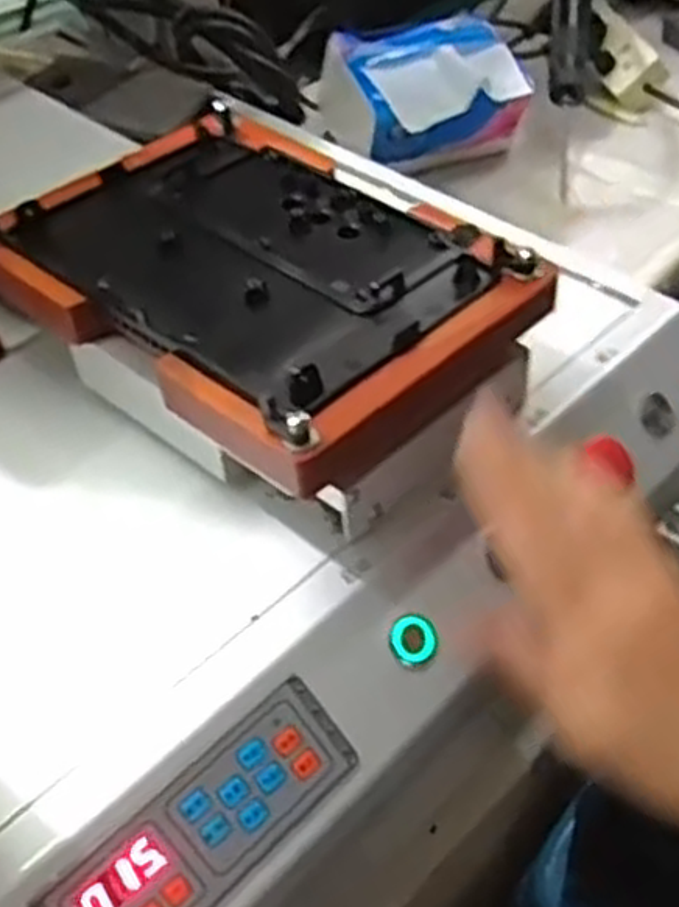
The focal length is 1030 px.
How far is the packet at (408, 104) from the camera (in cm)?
88.6
